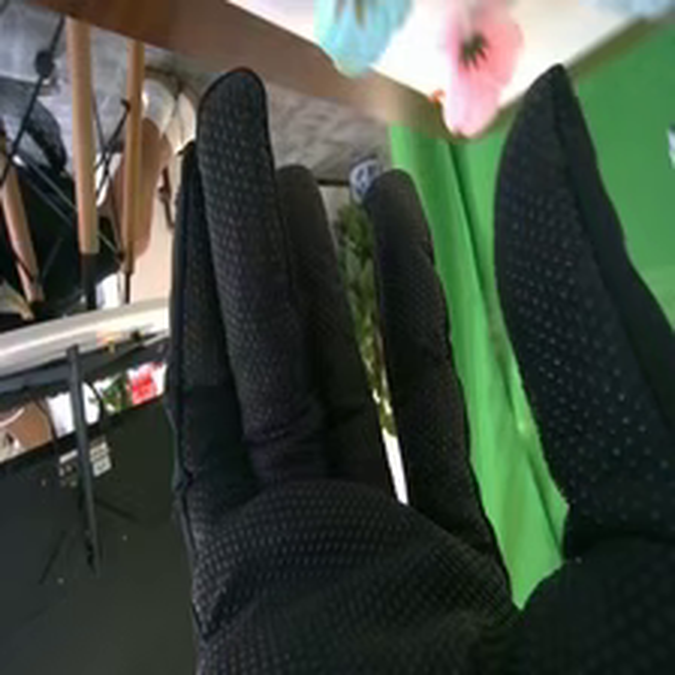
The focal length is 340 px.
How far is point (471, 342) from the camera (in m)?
1.17
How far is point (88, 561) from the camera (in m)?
0.59
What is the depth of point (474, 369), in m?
1.17
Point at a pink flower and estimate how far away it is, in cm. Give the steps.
Position in the image: (483, 43)
Edges: (450, 67), (513, 67)
Apparent size = 513 - 450 = 63 px
Actual size ≈ 3.0 cm
Depth = focal length × actual size / apparent size = 340 × 3.0 / 63 = 16.2 cm
